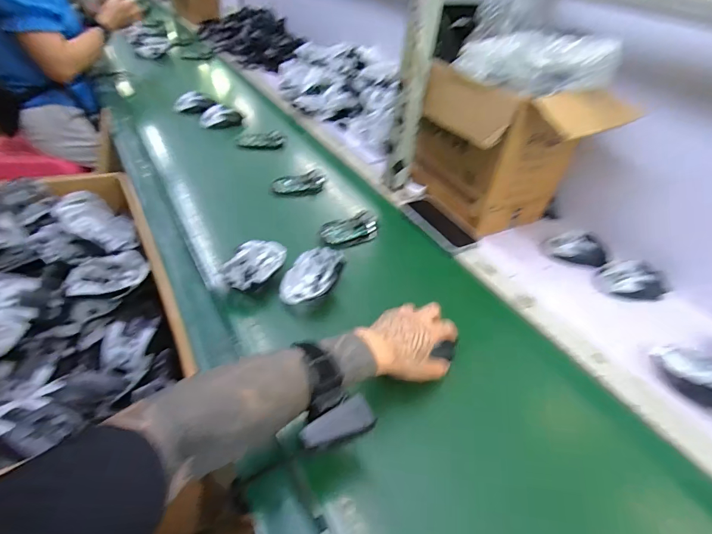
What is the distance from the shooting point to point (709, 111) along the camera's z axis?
1.909 ft

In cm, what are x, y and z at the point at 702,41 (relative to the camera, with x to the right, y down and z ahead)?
(50.2, -32.7, 55.6)

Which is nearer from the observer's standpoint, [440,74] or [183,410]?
[183,410]

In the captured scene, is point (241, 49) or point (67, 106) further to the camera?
point (241, 49)

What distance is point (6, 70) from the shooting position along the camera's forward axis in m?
1.08

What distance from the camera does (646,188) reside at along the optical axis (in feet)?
2.25

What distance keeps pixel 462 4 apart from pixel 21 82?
118.5 cm

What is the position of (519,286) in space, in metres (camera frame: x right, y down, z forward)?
(0.279, 0.034, 0.654)

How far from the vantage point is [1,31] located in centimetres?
95.3

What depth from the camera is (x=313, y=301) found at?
0.58m

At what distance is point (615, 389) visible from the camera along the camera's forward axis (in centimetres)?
51.4

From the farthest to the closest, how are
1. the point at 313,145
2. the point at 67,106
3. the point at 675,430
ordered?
1. the point at 67,106
2. the point at 313,145
3. the point at 675,430

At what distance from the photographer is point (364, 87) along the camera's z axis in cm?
106.9

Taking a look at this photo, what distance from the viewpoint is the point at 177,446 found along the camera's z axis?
0.852ft

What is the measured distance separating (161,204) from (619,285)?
2.726 ft

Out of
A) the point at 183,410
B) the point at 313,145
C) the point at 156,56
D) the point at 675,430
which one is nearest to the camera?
the point at 183,410

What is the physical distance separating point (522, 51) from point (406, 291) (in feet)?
1.43

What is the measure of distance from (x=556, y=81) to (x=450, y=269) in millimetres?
339

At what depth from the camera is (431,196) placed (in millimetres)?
828

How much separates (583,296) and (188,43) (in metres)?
1.71

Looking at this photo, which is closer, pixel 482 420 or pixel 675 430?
pixel 675 430

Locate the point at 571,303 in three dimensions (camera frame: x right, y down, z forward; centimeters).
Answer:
(35.7, 6.0, 63.6)

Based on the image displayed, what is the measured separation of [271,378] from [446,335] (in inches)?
9.88
